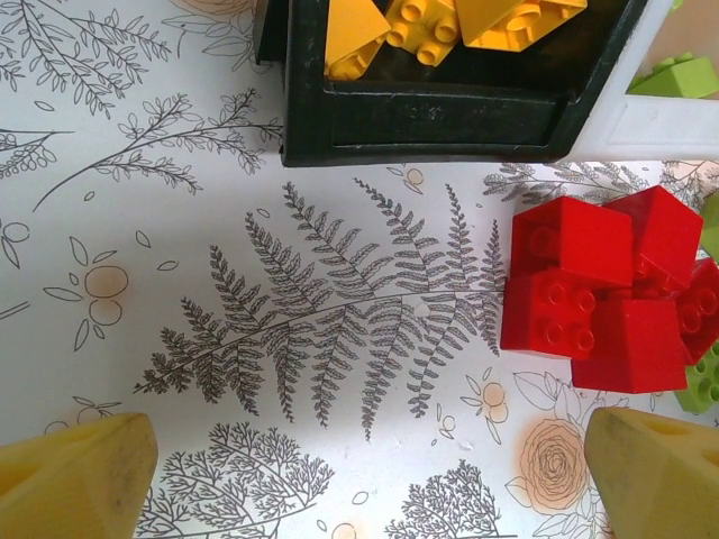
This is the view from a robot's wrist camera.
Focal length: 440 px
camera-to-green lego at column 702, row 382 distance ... 0.219m.
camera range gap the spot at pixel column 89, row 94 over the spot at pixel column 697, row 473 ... 0.087m.
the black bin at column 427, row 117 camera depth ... 0.153m.
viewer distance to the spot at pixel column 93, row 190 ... 0.147m.
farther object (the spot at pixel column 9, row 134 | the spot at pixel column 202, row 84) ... The spot at pixel column 202, row 84.
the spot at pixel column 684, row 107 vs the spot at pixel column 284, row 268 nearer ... The spot at pixel column 284, row 268.
